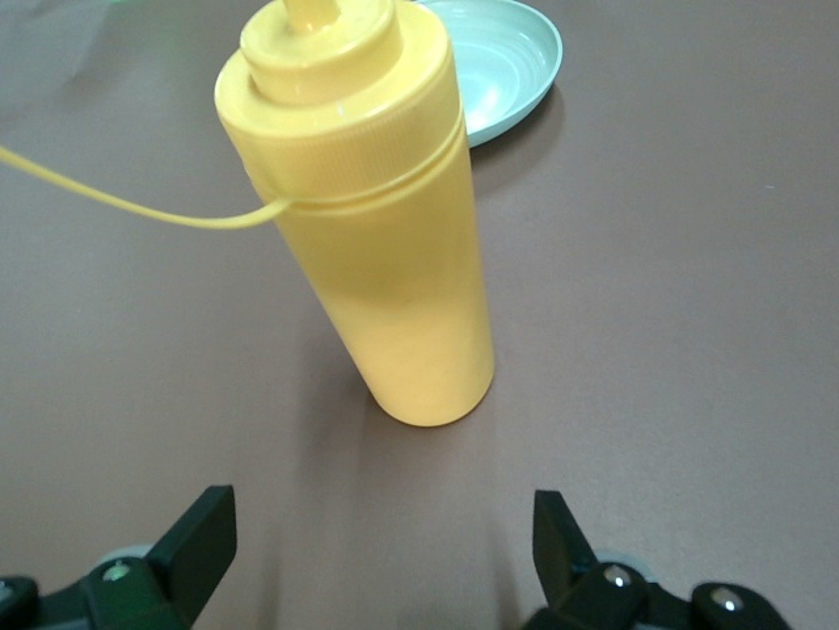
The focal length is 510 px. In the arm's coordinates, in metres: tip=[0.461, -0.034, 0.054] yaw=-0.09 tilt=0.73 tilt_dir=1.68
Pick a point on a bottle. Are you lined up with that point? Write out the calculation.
Bottle: at (338, 105)
Where the gripper would land, going straight down: (423, 539)
Offset right in the picture ≈ 0.012 m (measured in the arm's xy plane; from this camera angle, the point appears left of the landing spot)
Offset up in the picture ≈ 0.058 m
Picture right, in the arm's axes = (cos(yaw), sin(yaw)) = (cos(-0.09), sin(-0.09)) = (0.996, -0.090)
Picture up, in the arm's axes = (-sin(yaw), cos(yaw)) = (0.090, 0.996)
Move = offset right * picture right + offset up * picture up = 0.012 * (0.996, -0.090) + 0.058 * (0.090, 0.996) = (0.017, 0.057) m
New position = tip + move = (0.461, -0.034) + (0.017, 0.057) = (0.478, 0.023) m
Length of the move = sqrt(0.017^2 + 0.057^2) = 0.059 m
Lined up (within 0.02 m)? 0.059 >= 0.02, so no
